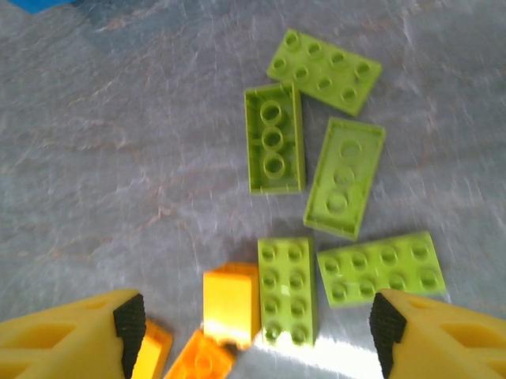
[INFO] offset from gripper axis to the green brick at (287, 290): Right by 0.7 inches, then down by 2.5 inches.
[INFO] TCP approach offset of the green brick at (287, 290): 2.7 inches.
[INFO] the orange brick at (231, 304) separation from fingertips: 3.8 inches.
